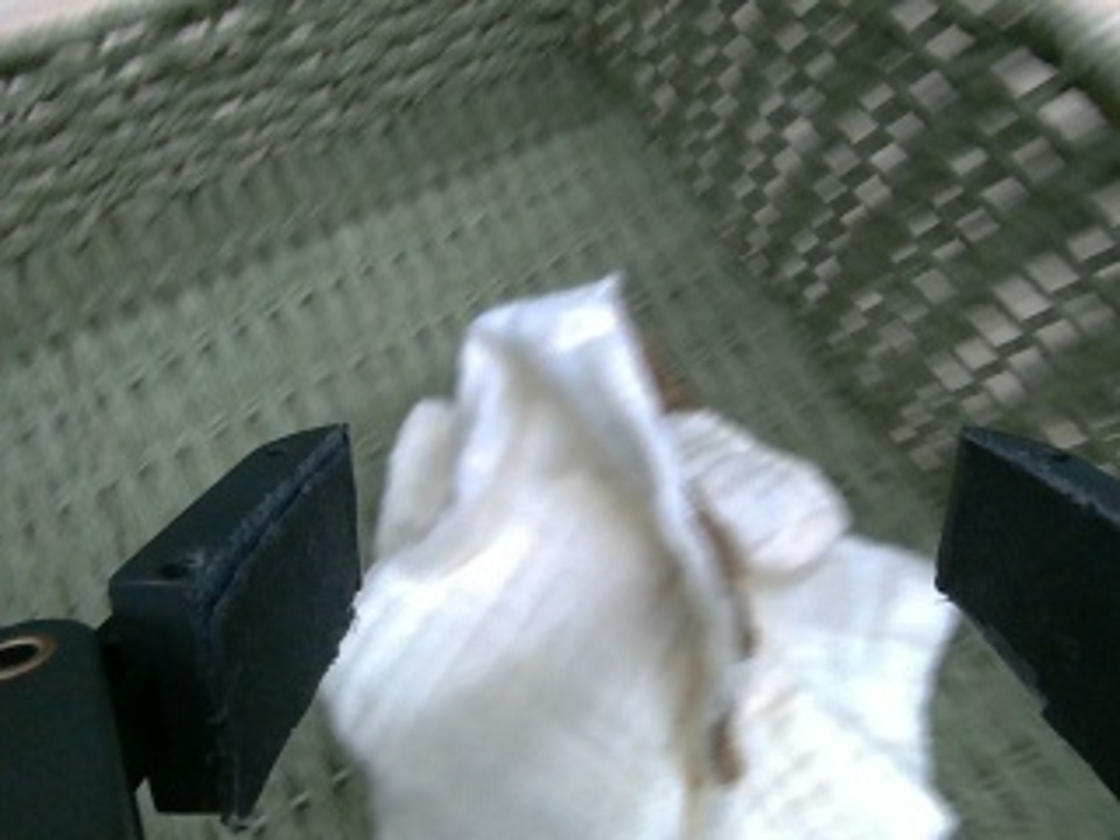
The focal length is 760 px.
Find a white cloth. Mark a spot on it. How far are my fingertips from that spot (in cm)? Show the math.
Where the fingertips would meet: at (649, 470), depth ~ 11.4 cm
White cloth: at (586, 673), depth ~ 15.8 cm
Ahead = object depth - fingertip depth = 15.8 - 11.4 = 4.4 cm
Right of the fingertips ~ -0.9 cm
Down from the fingertips ~ 4.5 cm
Total distance = sqrt(ahead**2 + right**2 + down**2) = sqrt(4.4**2 + (-0.9)**2 + 4.5**2) = 6.4 cm
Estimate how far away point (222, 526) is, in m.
0.07
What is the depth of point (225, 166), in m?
0.25
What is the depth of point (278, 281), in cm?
24.0
